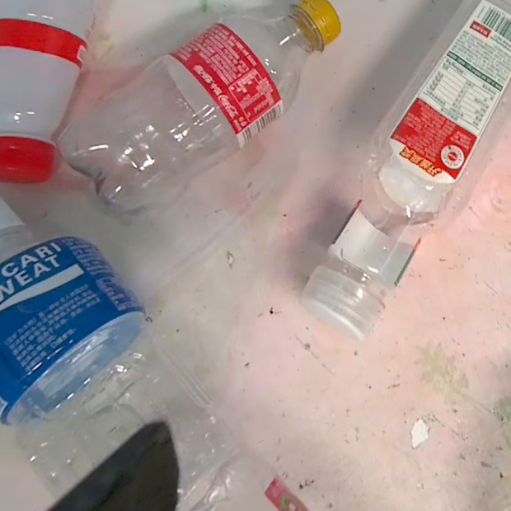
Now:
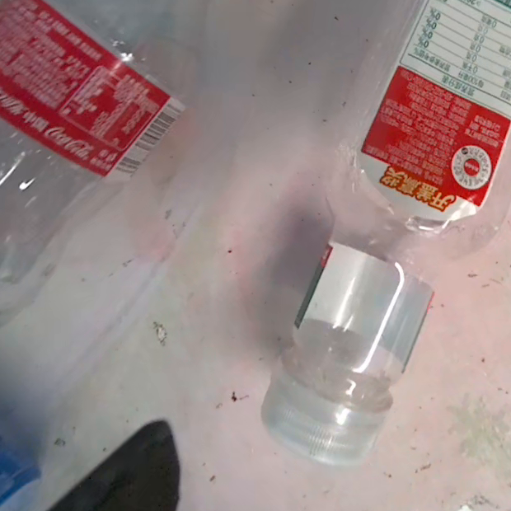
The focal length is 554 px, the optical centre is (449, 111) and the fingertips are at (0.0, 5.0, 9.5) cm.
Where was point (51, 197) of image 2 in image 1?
[198, 146]
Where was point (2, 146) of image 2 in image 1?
[195, 98]
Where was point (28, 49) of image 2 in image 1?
[220, 52]
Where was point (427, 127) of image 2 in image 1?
[429, 131]
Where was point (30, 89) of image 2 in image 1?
[218, 72]
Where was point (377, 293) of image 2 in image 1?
[379, 250]
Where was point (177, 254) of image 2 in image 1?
[251, 211]
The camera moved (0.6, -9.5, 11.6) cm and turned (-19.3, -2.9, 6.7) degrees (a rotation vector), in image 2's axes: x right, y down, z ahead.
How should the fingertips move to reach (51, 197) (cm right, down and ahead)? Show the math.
Match in image 1: (198, 146)
Lens distortion: small
With the camera's turn undone = (198, 146) rotated by (19.3, 2.9, -6.7) degrees = (220, -15)
Disparity in y = -15 − 197 = -212 px
Pixels from centre = -15 − 111 = -126 px
Depth = (focal length × move down − pixels from centre × move ahead) / disparity = (554 × (-9.5) − (-126) × 11.6) / (-212) = (-5263 − (-1461.6)) / (-212) = -3801.4 / (-212) = 17.9 cm
Right of the camera ≈ -12.8 cm
Down from the camera ≈ 2.6 cm
Offset = (right, down, depth) − fingertips = (-12.8, 2.6, 17.9) − (0.0, 5.0, 9.5) = (-12.8, -2.4, 8.4) cm
Would the fingertips close on that exact spot? no
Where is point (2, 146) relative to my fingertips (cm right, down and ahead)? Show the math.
Match in image 1: (195, 98)
Lens distortion: small
With the camera's turn undone = (195, 98) rotated by (19.3, 2.9, -6.7) degrees = (204, -64)
Disparity in y = -64 − 146 = -210 px
Pixels from centre = -64 − 111 = -175 px
Depth = (focal length × move down − pixels from centre × move ahead) / disparity = (554 × (-9.5) − (-175) × 11.6) / (-210) = (-5263 − (-2030)) / (-210) = -3233 / (-210) = 15.4 cm
Right of the camera = (x − centre x) × depth / focal length = (2 − 449) × 15.4 / 554 = -12.4 cm
Down from the camera = (y − centre y) × depth / focal length = (146 − 111) × 15.4 / 554 = 1.0 cm
Offset = (right, down, depth) − fingertips = (-12.4, 1.0, 15.4) − (0.0, 5.0, 9.5) = (-12.4, -4.0, 5.9) cm
Would the fingertips close on that exact spot? no
